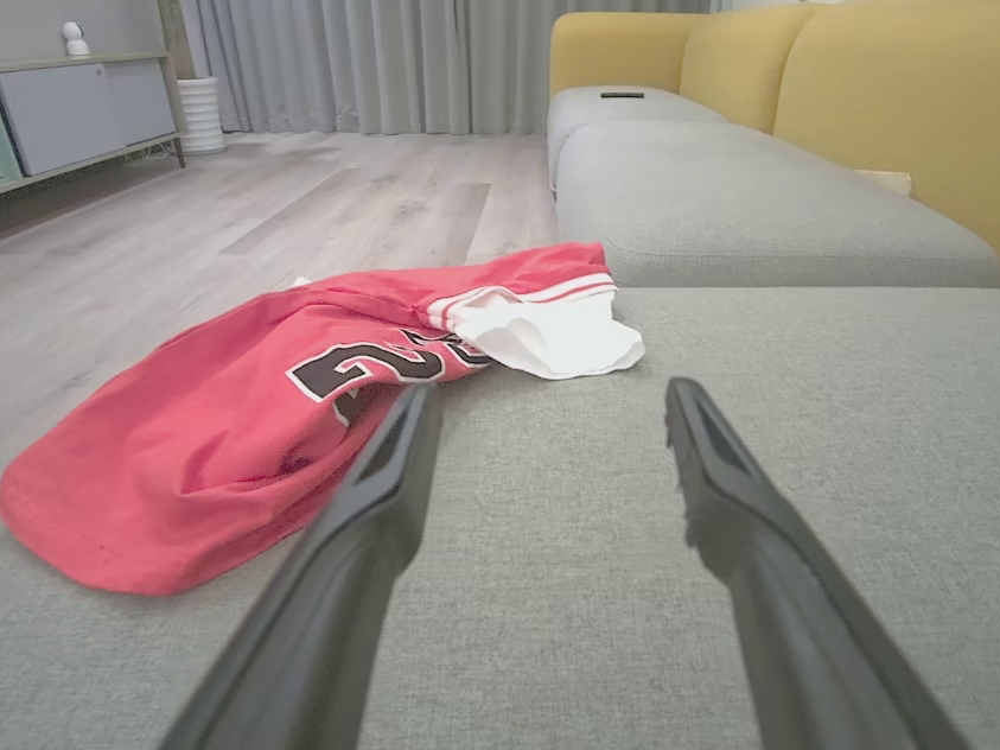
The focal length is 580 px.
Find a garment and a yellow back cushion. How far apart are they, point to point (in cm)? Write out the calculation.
Garment: at (189, 466), depth ≈ 25.1 cm
Yellow back cushion: at (743, 39), depth ≈ 190.0 cm
Offset in the image plane ≈ 134.0 cm
Depth offset = 190.0 - 25.1 = 164.9 cm
Total distance = √(offset in the image plane² + depth offset²) = √(134.0² + 164.9²) = 212.5 cm
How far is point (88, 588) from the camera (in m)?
0.239
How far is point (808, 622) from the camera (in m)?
0.061
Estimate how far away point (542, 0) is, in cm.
342.8
